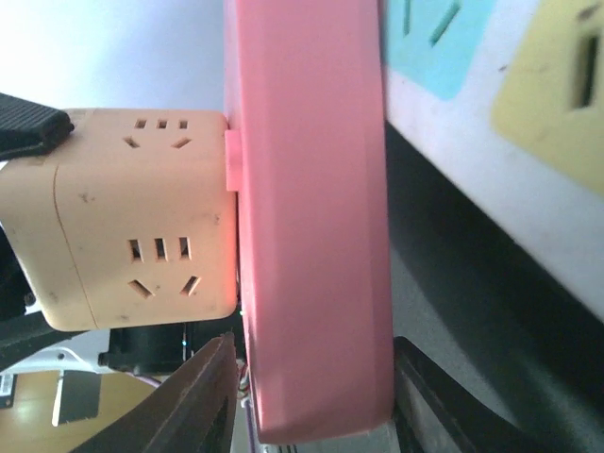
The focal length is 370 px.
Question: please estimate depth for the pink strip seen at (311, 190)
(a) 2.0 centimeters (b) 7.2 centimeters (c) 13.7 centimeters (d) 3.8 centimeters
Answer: b

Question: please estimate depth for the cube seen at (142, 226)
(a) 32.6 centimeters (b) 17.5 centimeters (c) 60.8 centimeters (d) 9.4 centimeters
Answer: d

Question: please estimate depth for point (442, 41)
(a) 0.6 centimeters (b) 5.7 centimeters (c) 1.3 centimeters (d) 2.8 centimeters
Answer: b

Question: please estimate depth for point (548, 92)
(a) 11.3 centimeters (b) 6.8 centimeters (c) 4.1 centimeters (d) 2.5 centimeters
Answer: c

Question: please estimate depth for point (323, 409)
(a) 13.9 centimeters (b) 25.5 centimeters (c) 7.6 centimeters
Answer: c

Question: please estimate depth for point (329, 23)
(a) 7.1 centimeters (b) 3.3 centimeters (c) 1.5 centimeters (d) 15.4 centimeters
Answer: a

